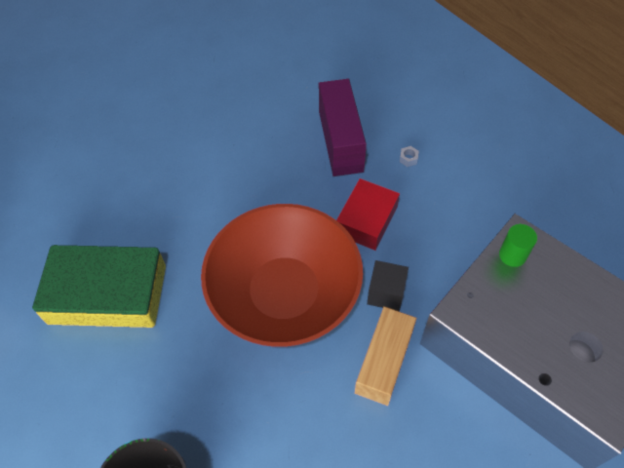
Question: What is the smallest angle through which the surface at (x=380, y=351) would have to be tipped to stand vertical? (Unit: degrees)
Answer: 90

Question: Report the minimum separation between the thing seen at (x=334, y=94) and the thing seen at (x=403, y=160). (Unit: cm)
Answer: 3.5

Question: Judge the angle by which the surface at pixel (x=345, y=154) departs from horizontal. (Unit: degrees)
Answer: 90

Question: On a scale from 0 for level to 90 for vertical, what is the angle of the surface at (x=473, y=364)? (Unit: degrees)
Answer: 90

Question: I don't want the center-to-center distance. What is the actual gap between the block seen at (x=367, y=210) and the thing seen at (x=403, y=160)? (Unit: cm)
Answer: 4.5

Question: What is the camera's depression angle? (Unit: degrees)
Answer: 58

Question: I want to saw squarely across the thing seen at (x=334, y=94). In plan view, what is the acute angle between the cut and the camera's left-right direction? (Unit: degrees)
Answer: 7

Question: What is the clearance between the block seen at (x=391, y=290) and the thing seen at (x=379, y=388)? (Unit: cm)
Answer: 1.1

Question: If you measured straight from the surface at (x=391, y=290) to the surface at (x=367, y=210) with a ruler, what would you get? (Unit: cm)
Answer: 7.9

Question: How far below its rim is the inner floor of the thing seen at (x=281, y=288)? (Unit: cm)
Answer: 2.9

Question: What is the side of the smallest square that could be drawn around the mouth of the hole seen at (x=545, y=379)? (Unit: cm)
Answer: 0.9

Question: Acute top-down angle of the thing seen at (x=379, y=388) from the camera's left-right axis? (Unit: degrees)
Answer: 69

